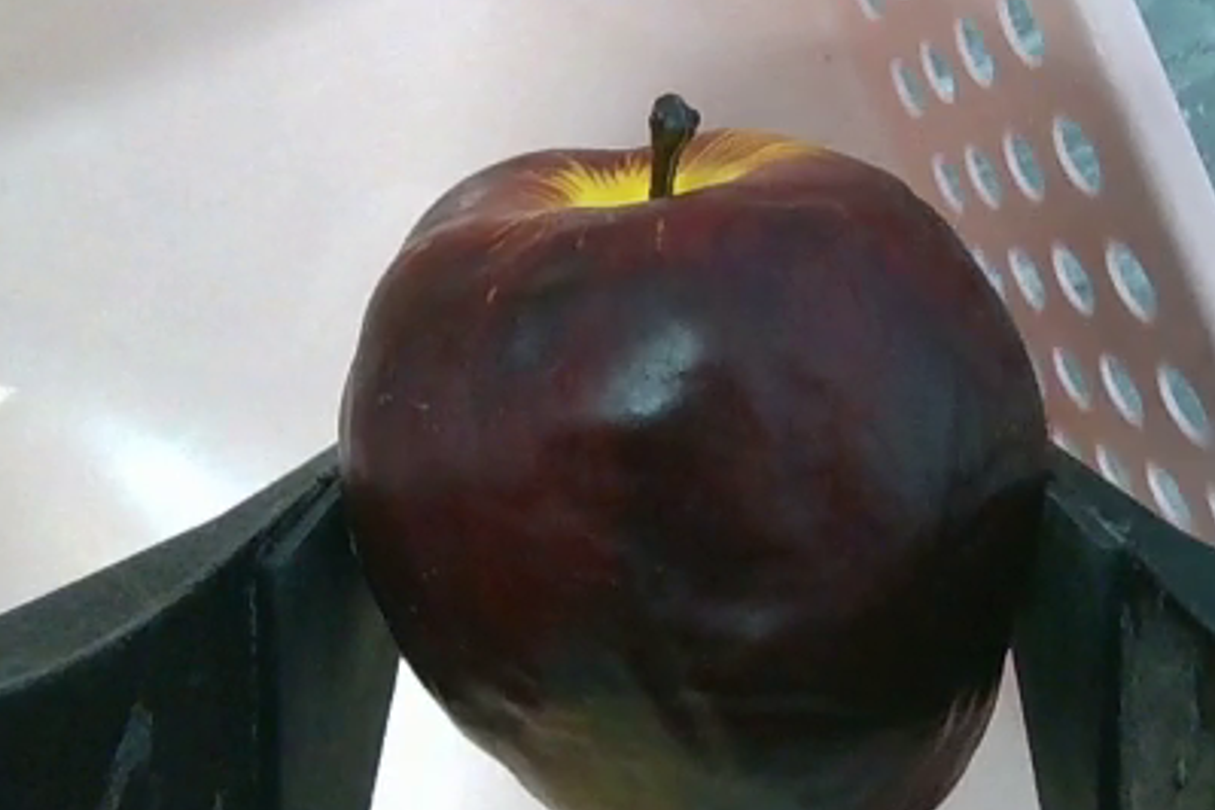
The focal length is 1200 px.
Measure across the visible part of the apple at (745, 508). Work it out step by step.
True size: about 6.8 cm
Endpoints: (351, 370), (1018, 604)
Size in the image = sqrt((1018 - 351)^2 + (604 - 370)^2) = 707 px
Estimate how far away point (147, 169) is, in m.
0.183
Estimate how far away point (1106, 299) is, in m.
0.139
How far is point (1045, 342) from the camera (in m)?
0.166
